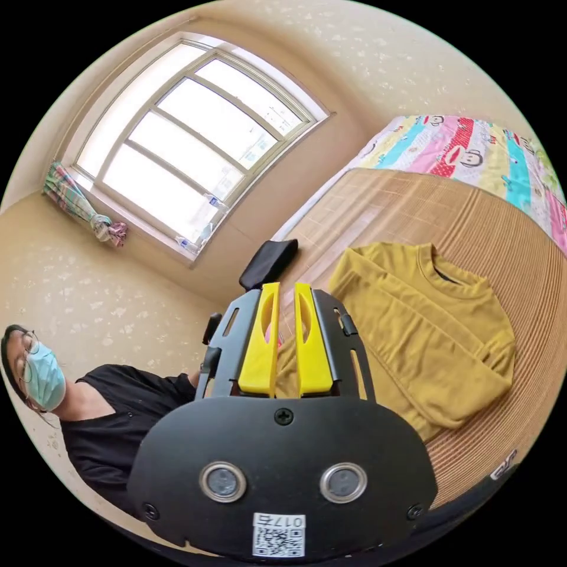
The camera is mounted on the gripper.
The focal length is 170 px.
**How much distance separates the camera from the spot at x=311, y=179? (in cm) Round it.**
About 124 cm.

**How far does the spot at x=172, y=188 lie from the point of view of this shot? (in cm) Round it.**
I'd estimate 112 cm.

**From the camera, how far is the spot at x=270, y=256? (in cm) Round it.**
The spot at x=270, y=256 sits about 82 cm away.

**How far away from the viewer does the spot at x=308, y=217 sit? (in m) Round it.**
The depth is 0.85 m.

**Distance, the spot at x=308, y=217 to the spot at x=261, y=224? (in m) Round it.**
Looks like 0.63 m.

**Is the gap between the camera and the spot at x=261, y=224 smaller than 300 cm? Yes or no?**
Yes

